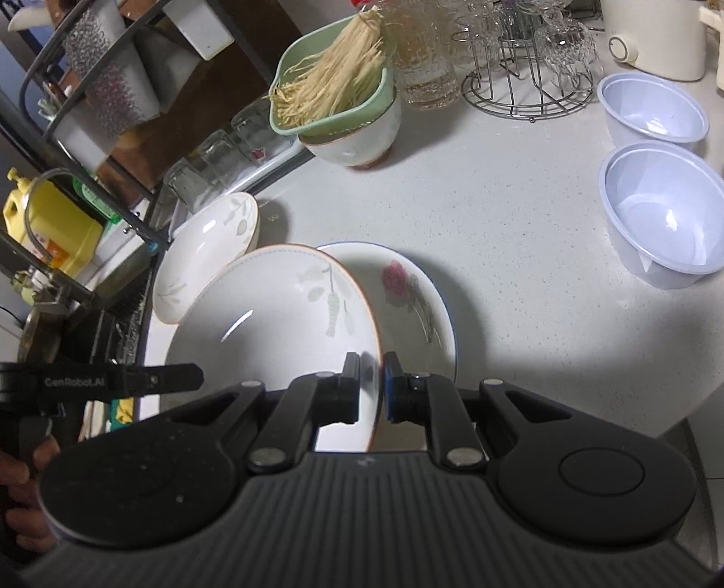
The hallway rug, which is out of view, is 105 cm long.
Tell me: the point at <311, 86> or the rose plate at pixel <407, 299>, which is nearer the camera?
Answer: The rose plate at pixel <407, 299>.
I want the depth gap: how far behind the point at <570, 154> is the point at <146, 147>?
Answer: About 164 millimeters.
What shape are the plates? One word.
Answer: Round
Nearer to camera: the point at <585, 336>, or the point at <402, 191>?
Answer: The point at <585, 336>.
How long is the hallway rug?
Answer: The hallway rug is 105 cm long.
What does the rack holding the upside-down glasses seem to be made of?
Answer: It seems to be made of metal wire.
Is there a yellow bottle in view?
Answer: Yes, on the left.
The point at <373, 336> — depth?
Answer: About 135 millimeters.
